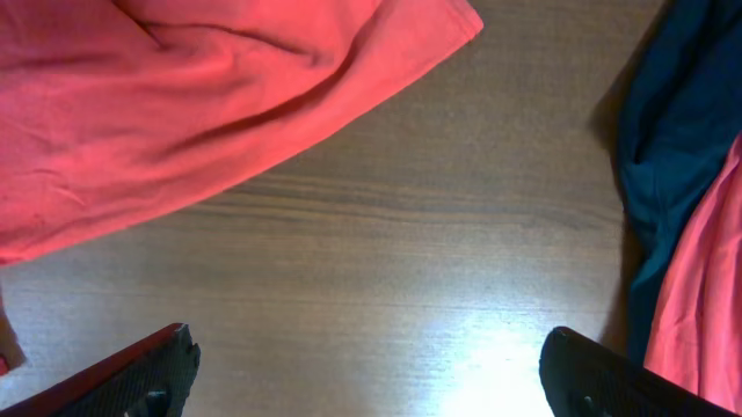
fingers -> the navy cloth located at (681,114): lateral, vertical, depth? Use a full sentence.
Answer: The fingertips will meet the navy cloth located at (681,114) after a gripper-frame move of 24.1 centimeters right, 1.7 centimeters up and 22.2 centimeters forward.
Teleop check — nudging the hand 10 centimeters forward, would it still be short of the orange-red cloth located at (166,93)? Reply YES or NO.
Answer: YES
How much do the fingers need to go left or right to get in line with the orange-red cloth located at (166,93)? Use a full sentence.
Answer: In the left-right direction, the orange-red cloth located at (166,93) is displaced from the claw by 15.7 centimeters left.
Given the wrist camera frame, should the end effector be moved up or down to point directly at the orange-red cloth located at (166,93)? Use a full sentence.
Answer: To be aimed dead at the orange-red cloth located at (166,93), I should move in my camera view up.
